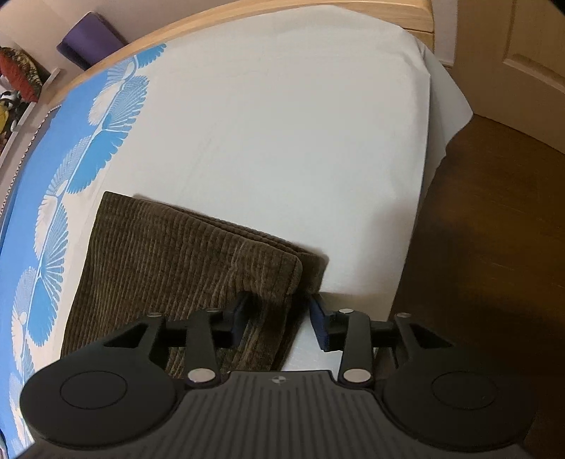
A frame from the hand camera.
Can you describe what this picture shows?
A black gripper reaches towards a folded dark olive-brown cloth lying on a white surface with a blue patterned area, beside a wooden edge and a brown floor.

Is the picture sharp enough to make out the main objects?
Yes, it is reasonably sharp.

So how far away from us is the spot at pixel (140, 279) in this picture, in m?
0.204

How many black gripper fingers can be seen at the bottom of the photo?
There are two black gripper fingers.

